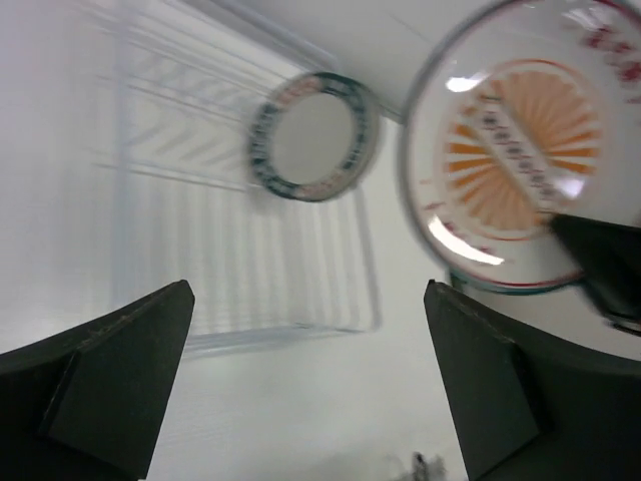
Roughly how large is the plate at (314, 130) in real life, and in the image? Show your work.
True size: about 17.8 cm
Edge pixels: (302, 199), (324, 72)
Size in pixels = sqrt((324 - 302)^2 + (199 - 72)^2) = 129 px
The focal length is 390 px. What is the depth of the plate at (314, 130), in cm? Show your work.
Distance = focal length * true size / size in pixels = 390 * 17.8 / 129 = 53.8 cm
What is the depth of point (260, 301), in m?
0.519
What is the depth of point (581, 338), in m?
0.838
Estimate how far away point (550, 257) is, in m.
0.285
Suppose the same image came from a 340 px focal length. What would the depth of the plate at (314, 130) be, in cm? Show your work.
Distance = focal length * true size / size in pixels = 340 * 17.8 / 129 = 46.9 cm
